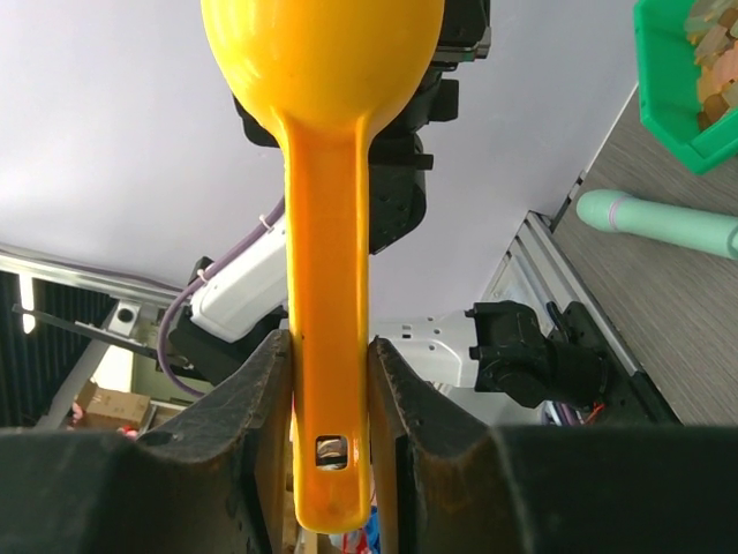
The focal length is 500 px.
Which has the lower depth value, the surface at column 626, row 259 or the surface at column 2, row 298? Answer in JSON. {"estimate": "surface at column 626, row 259"}
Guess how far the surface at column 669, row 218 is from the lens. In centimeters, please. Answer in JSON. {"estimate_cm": 45.0}
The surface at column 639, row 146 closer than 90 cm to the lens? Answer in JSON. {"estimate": true}
